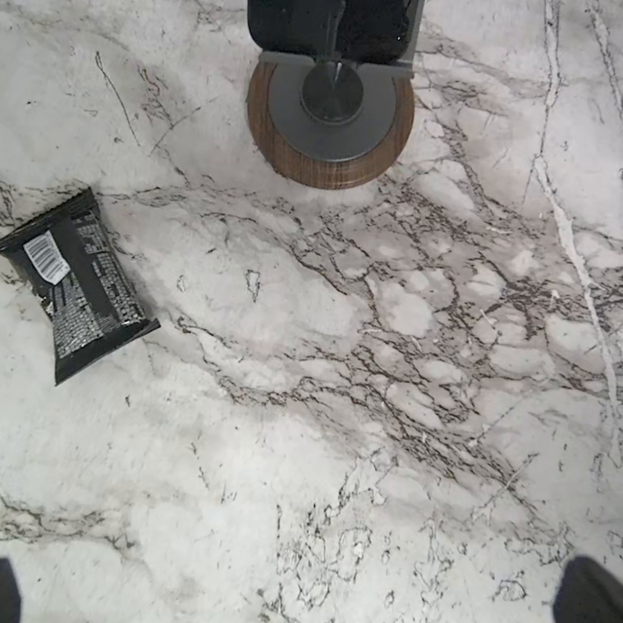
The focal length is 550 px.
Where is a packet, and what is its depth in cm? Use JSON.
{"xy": [78, 283], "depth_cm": 26.6}
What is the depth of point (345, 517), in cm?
26.8
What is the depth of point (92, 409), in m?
0.277
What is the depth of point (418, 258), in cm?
29.7
